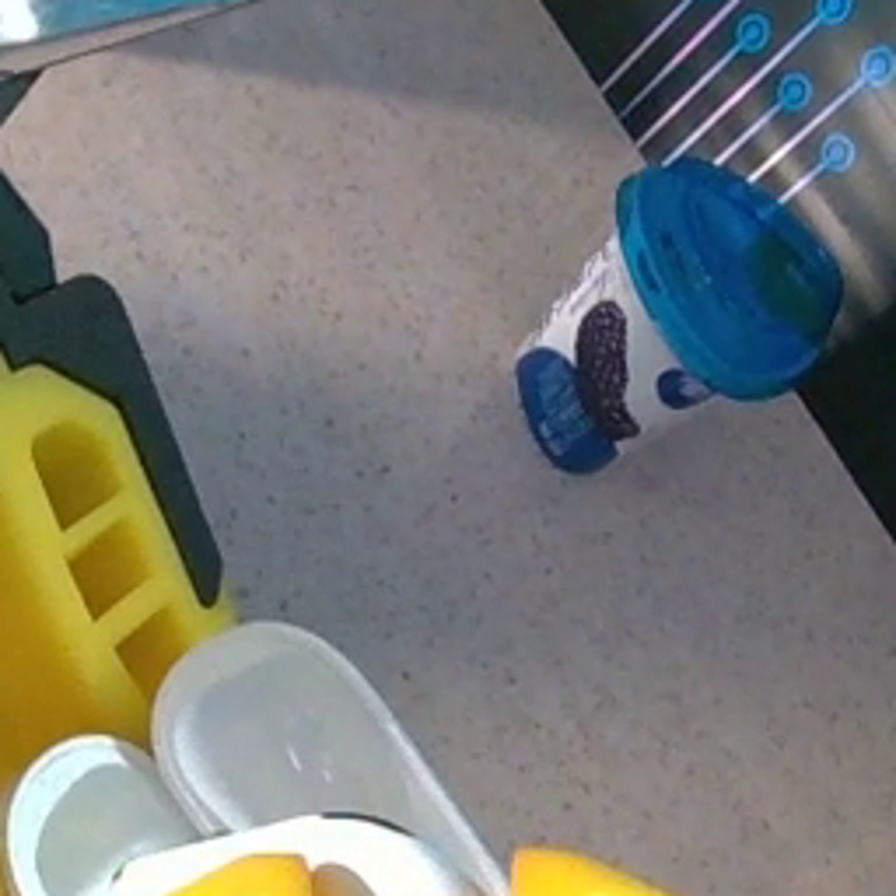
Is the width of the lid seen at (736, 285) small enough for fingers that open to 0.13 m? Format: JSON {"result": true}
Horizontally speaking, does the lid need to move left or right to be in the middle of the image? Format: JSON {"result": "left"}
